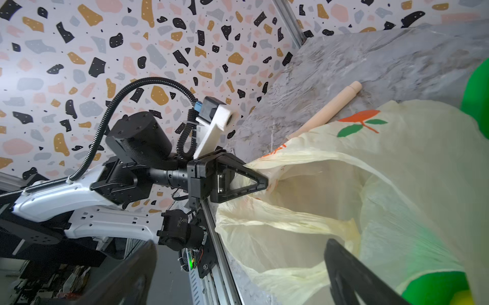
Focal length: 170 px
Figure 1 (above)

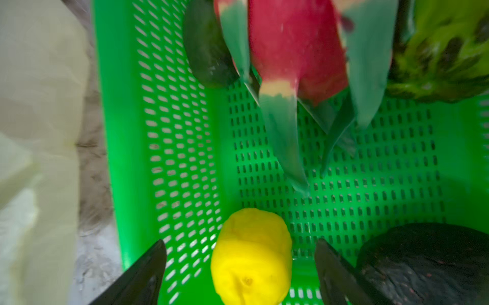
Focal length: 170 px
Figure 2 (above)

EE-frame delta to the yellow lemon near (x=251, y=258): right by 0.9 cm; down by 2.7 cm; forward by 1.2 cm
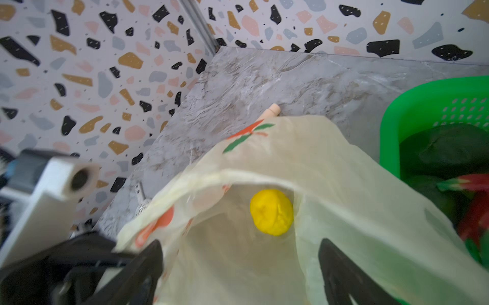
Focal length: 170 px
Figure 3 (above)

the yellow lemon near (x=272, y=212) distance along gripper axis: 12.4 cm
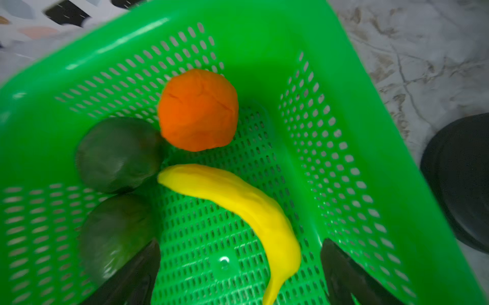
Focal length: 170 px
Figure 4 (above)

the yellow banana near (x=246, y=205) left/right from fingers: right by 0.6 cm
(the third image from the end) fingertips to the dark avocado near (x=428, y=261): 11.7 cm
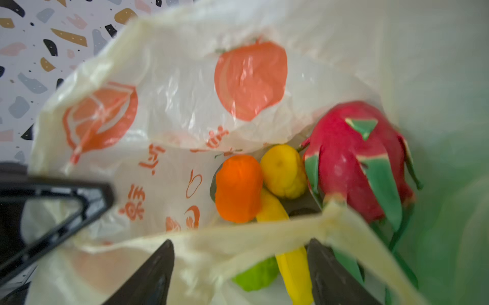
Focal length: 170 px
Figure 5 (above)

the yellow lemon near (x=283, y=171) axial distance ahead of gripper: 11.7 cm
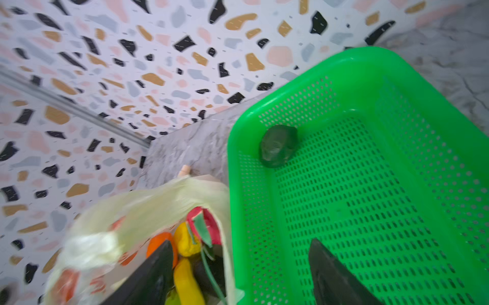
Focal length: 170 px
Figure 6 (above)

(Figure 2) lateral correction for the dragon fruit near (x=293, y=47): right by 2.7 cm
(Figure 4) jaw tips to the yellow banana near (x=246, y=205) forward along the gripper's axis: 4.5 cm
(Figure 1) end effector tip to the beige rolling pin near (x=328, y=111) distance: 42.2 cm
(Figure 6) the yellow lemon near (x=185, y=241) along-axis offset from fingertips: 16.9 cm
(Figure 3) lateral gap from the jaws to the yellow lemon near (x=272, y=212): right by 4.8 cm
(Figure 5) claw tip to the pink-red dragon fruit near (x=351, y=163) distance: 12.5 cm
